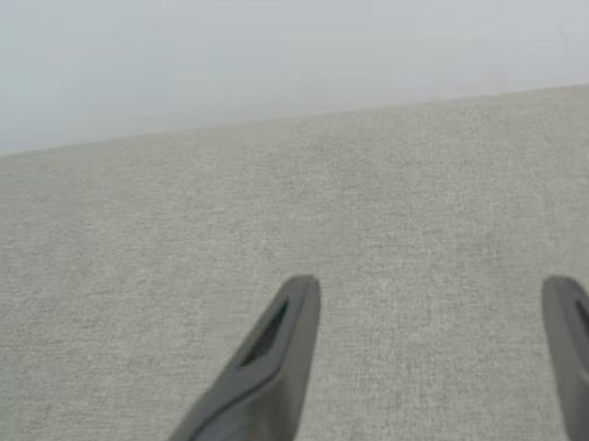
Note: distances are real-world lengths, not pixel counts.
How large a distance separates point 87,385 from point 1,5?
513mm

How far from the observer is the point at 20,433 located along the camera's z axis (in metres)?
0.261

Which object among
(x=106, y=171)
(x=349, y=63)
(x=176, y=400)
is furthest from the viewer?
(x=349, y=63)

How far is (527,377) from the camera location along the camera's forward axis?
0.680 feet

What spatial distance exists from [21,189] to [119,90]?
245 mm

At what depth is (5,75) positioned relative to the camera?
0.697m

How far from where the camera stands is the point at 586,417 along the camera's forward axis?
73mm

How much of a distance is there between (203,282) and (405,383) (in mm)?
127

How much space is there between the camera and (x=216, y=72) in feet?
2.101

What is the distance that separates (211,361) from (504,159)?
0.205 m

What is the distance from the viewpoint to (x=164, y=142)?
0.485 metres

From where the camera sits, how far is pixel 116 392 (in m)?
0.263

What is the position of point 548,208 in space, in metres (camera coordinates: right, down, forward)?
(0.135, -0.008, 0.282)

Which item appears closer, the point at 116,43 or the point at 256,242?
the point at 256,242

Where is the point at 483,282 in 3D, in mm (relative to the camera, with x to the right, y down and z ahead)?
(88, 29, 251)

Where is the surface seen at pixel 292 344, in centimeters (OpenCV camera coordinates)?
(0.0, 2.0, 9.4)

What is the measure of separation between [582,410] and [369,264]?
0.208 metres

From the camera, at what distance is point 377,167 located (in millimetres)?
358

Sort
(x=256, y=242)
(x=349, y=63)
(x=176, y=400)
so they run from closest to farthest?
(x=176, y=400) → (x=256, y=242) → (x=349, y=63)

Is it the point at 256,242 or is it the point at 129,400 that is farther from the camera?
the point at 256,242

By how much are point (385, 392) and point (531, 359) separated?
62 mm

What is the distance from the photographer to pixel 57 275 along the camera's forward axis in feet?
1.139

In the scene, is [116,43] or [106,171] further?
[116,43]
